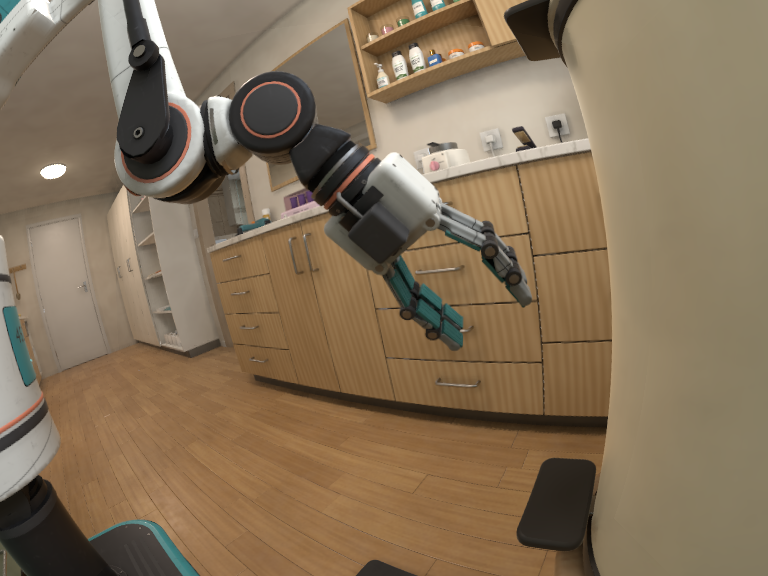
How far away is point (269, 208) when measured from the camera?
210.6 cm

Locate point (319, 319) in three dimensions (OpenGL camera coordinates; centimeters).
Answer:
(-26.0, -12.7, -135.3)

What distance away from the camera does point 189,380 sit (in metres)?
2.138

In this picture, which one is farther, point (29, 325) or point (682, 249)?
point (29, 325)

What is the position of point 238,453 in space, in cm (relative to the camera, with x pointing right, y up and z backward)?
(-57.9, -65.8, -116.1)

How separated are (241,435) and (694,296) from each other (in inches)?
61.44

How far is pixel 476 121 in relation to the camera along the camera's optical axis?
125.6 centimetres

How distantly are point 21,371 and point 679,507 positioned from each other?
0.660 m

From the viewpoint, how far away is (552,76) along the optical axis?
102.7 cm

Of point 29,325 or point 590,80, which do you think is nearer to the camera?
point 590,80

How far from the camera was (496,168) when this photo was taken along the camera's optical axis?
2.725ft

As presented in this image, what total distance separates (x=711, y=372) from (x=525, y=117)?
4.431ft

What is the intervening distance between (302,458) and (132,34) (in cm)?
123.8

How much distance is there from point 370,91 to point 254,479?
161.3 cm

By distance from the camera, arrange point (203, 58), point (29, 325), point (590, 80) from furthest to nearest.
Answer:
point (29, 325), point (203, 58), point (590, 80)

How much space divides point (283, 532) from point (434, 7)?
6.384 feet

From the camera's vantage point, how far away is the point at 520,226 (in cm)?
83.0

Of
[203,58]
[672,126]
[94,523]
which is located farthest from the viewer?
[203,58]

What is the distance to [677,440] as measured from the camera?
0.087 meters

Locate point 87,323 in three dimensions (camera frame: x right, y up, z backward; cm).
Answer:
(-412.0, -49.3, -345.6)

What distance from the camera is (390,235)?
249 mm

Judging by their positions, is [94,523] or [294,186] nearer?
[94,523]

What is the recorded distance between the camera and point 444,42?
3.954 ft
